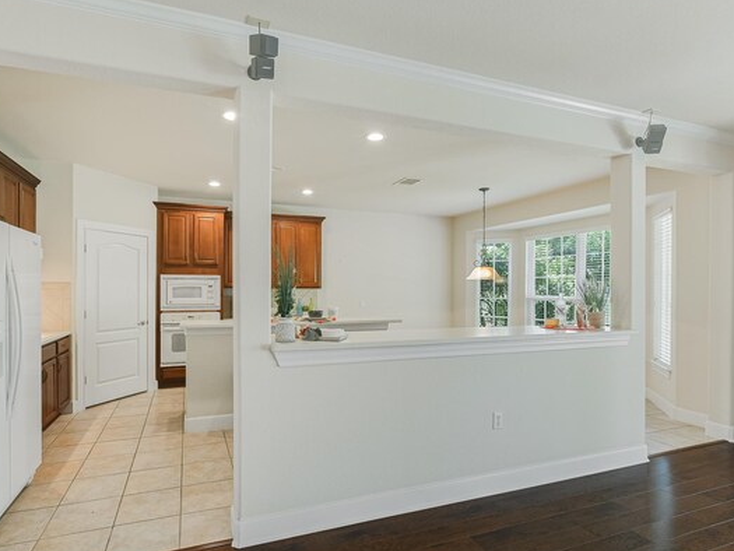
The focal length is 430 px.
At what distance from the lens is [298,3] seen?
81.6 inches

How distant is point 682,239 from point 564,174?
1342 millimetres

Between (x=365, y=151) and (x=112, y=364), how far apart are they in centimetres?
380

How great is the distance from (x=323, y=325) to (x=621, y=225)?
9.20 feet

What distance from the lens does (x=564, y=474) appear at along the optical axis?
3.15 metres

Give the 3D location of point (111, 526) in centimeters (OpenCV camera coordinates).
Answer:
(-144, 142, 233)

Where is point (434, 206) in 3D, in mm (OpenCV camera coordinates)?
(1072, -1123, 7197)

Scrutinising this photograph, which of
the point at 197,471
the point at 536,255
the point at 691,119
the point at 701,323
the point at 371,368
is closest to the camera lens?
the point at 371,368

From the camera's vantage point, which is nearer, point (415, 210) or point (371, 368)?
point (371, 368)

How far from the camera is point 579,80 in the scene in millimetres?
2943

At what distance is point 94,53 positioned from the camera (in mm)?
1966

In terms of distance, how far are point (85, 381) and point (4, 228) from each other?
2.87 metres

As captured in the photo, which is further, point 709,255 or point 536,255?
point 536,255

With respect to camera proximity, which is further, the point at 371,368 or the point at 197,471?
the point at 197,471

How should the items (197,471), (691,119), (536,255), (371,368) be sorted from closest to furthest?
(371,368) → (197,471) → (691,119) → (536,255)

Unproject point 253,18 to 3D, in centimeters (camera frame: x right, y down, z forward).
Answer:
(-57, -129, 217)

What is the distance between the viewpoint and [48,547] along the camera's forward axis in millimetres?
2122

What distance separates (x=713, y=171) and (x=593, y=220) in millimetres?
2126

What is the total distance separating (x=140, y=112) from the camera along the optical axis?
3.20 metres

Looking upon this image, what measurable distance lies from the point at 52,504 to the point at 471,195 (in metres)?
5.70

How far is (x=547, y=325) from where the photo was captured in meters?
3.61

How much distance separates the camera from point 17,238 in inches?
98.7

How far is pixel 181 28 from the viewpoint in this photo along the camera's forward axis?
2.13 meters
